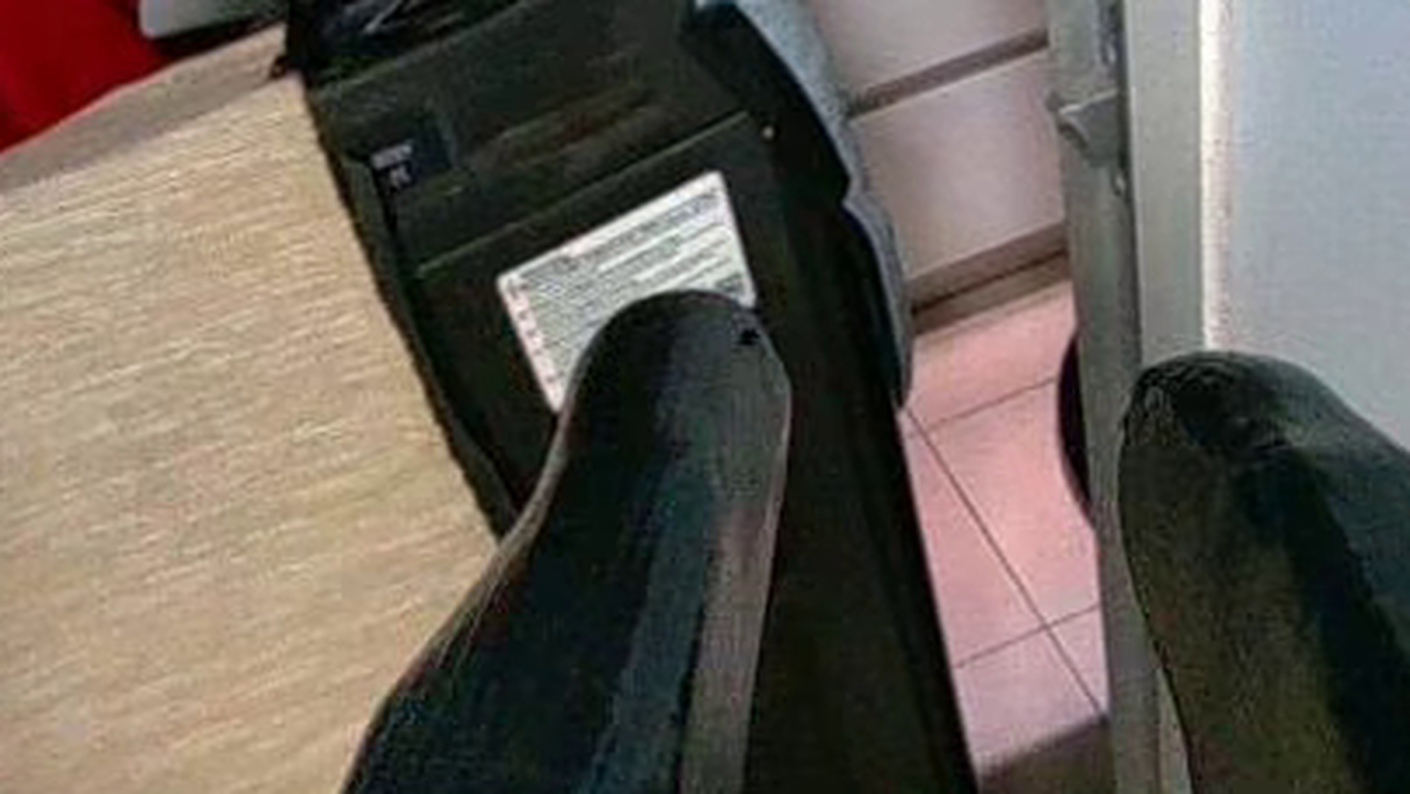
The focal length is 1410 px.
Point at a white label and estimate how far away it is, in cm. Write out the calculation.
Position in the image: (677, 242)
Endpoints: (520, 344), (739, 237)
Apparent size = sqrt((739 - 520)^2 + (344 - 237)^2) = 244 px
True size ≈ 6.1 cm
Distance from the camera = focal length * true size / apparent size = 1410 * 6.1 / 244 = 35.2 cm
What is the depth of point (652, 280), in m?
0.353
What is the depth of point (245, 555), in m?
0.334
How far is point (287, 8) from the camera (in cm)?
31.5
